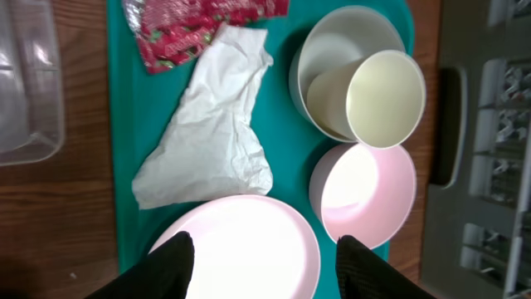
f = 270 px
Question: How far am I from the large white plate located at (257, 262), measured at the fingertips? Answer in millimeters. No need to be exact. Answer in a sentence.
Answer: Distance is 217 millimeters.

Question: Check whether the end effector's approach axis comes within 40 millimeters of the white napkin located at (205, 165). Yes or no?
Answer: No

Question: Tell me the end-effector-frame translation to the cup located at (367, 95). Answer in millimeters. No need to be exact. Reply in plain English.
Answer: 80 millimeters to the right, 19 millimeters up and 137 millimeters forward in the hand's frame.

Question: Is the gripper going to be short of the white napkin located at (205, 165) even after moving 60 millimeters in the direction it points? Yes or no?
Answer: Yes

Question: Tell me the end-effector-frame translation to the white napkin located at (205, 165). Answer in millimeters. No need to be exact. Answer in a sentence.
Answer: In the end effector's own frame, reaching the white napkin located at (205, 165) takes a move of 56 millimeters to the left, 50 millimeters down and 147 millimeters forward.

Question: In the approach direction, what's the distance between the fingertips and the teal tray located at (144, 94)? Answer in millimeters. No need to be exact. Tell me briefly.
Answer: About 159 millimeters, forward only.

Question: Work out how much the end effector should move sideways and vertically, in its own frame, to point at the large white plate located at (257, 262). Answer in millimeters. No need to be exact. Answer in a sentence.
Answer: In the tool frame, pointing the fingers straight at the large white plate located at (257, 262) calls for a shift of 9 millimeters to the left and 166 millimeters down.

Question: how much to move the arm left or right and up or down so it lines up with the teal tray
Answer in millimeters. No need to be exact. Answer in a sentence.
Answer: That's 105 millimeters to the left and 13 millimeters up.

